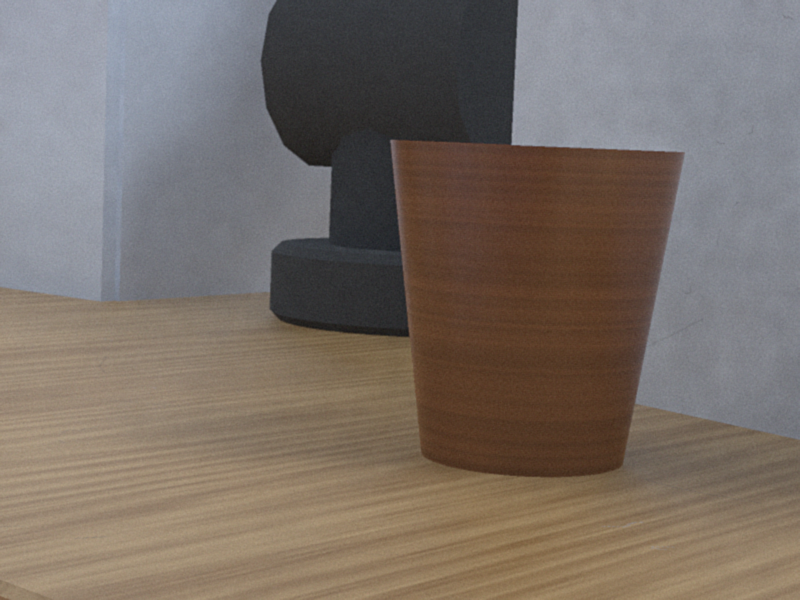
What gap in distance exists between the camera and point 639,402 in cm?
53.9

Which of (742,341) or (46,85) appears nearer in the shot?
(742,341)

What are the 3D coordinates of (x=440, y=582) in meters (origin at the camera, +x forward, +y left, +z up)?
(0.310, -0.008, -0.054)

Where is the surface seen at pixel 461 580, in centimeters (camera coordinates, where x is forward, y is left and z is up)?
(31.2, -1.2, -5.4)

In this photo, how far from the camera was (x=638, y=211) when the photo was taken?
0.406 m

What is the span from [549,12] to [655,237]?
0.587 ft

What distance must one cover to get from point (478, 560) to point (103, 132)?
0.501 meters

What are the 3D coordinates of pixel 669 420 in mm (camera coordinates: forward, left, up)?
(509, -84, -38)

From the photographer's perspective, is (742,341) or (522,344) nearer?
(522,344)

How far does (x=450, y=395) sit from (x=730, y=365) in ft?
0.415

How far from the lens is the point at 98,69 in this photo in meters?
0.785

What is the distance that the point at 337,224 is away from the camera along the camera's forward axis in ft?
2.415

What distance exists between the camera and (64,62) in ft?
2.627

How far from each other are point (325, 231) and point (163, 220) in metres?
0.120

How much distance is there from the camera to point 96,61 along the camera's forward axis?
78.5 cm

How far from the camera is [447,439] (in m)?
0.420

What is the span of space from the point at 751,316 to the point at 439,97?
227mm

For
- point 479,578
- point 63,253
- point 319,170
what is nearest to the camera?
point 479,578

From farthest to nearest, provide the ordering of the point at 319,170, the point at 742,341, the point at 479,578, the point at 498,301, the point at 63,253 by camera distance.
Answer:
the point at 319,170, the point at 63,253, the point at 742,341, the point at 498,301, the point at 479,578

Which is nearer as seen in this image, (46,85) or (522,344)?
(522,344)

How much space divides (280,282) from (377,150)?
7.3 centimetres

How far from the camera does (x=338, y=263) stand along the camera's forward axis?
0.699 metres

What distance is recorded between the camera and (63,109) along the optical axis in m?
0.803
